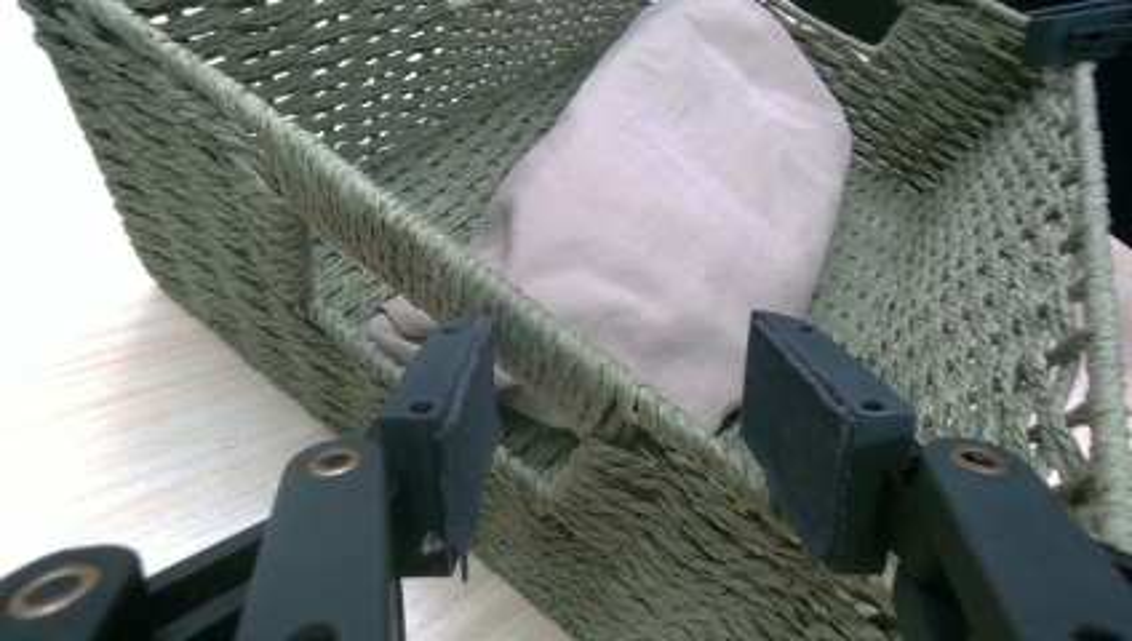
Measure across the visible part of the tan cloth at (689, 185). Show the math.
True span ~ 13.8 cm
Edge pixels: (575, 99), (814, 279)
Apparent span = sqrt((814 - 575)**2 + (279 - 99)**2) = 299 px
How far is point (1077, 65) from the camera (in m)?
0.298
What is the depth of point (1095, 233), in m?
0.186
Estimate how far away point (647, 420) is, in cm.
9.2
